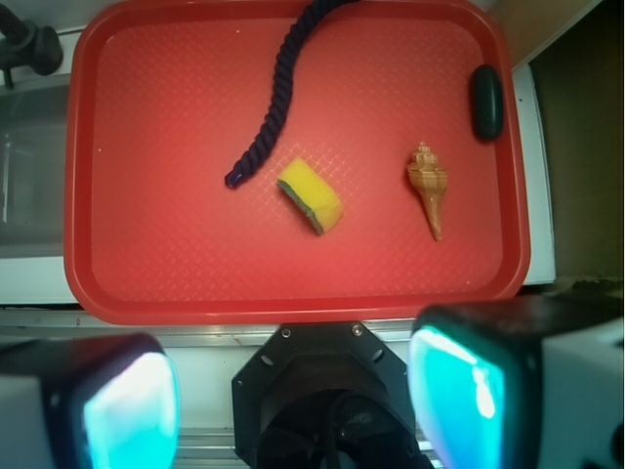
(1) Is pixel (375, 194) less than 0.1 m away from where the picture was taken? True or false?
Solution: false
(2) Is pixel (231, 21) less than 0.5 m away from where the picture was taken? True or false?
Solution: true
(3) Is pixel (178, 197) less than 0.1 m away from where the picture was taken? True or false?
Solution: false
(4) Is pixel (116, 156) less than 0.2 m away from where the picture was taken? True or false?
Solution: false
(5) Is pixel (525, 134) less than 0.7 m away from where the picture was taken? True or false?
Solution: true
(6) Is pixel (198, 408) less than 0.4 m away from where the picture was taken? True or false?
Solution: true
